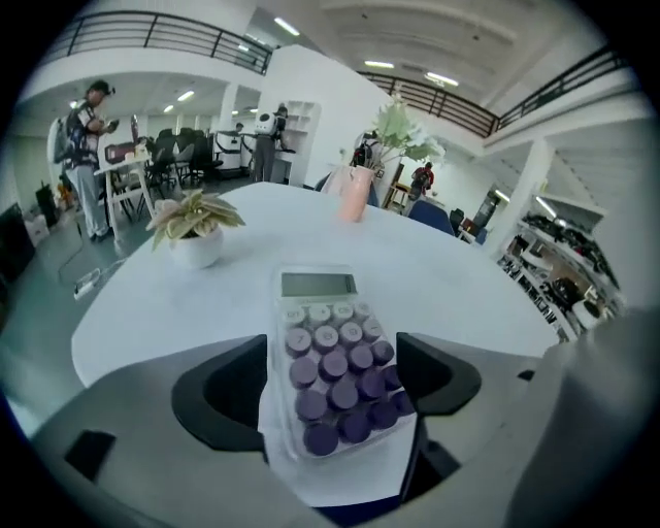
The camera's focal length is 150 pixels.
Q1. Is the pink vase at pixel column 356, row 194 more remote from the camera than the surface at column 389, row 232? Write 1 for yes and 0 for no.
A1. 0

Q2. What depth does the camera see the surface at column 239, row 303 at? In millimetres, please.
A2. 140 mm

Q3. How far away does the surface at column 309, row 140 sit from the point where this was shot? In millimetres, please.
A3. 2794 mm

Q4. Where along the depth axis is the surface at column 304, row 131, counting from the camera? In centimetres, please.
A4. 265.5 cm

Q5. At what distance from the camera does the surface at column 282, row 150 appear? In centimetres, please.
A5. 278.0 cm

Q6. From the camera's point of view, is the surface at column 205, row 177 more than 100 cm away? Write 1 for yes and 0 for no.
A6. 1

